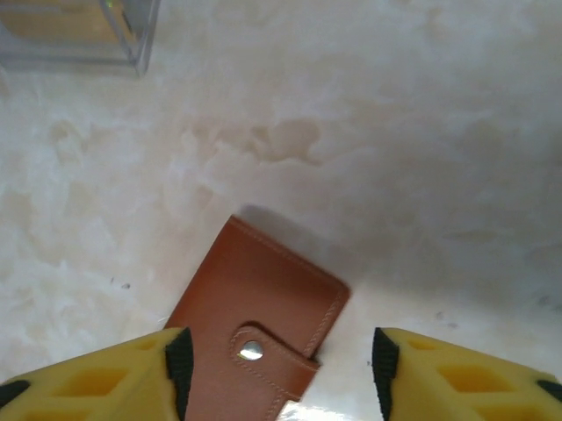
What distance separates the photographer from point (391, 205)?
0.188 metres

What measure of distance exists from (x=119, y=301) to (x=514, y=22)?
0.903ft

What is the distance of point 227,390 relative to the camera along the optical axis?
0.565ft

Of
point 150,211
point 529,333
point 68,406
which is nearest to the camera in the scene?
point 68,406

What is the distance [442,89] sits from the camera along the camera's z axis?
191 mm

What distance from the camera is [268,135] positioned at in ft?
0.663

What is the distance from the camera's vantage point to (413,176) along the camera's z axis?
0.617 ft

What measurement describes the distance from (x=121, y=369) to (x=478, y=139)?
19.5 cm

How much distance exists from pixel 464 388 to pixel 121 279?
0.189 meters

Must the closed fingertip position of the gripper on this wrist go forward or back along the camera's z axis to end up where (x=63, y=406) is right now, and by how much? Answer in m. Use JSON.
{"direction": "back", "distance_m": 0.035}

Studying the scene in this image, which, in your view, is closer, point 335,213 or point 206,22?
point 335,213

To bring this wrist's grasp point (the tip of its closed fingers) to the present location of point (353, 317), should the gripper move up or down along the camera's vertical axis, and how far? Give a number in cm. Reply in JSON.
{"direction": "down", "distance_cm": 2.0}

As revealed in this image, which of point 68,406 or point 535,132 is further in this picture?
point 535,132

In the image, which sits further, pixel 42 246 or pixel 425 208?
pixel 42 246

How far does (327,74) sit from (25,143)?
19.9 centimetres

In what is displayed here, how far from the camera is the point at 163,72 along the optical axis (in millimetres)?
216

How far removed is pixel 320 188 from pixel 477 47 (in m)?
0.118

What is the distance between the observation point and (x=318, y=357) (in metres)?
0.185

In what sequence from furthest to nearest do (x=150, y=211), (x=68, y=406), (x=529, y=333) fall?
1. (x=150, y=211)
2. (x=529, y=333)
3. (x=68, y=406)

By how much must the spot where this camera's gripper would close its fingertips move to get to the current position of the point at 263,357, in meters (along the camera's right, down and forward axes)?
(-0.009, 0.036, 0.078)

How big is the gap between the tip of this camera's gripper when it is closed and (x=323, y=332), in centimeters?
8.5

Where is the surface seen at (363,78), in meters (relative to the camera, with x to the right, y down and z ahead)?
(0.047, -0.078, 0.198)

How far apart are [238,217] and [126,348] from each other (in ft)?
0.366

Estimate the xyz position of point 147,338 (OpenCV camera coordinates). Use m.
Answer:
(-0.032, 0.030, 0.083)

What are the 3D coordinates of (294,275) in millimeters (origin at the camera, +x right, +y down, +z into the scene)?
(7, 31, 175)

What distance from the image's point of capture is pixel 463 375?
0.071 metres

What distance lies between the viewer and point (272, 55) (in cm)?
20.7
